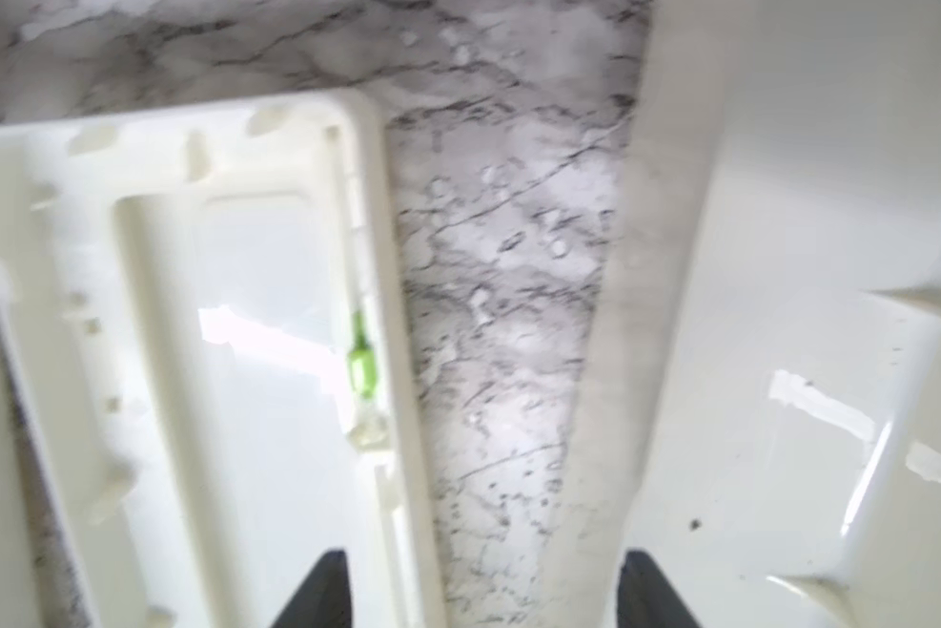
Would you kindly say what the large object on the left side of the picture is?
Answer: It is a white or cream-coloured plastic tray.
So how far away from us is the spot at pixel (357, 361) in this picture, in centimetres?
Answer: 17.9
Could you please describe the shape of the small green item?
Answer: It is slim and elongated, with a narrow tip at its upper end.
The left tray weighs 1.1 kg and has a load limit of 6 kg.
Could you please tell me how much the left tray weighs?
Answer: 1.1 kg
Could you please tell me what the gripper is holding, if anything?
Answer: The gripper does not appear to be holding anything.
Figure out whether the spot at pixel (357, 361) lies left or right of the hand.
Answer: left
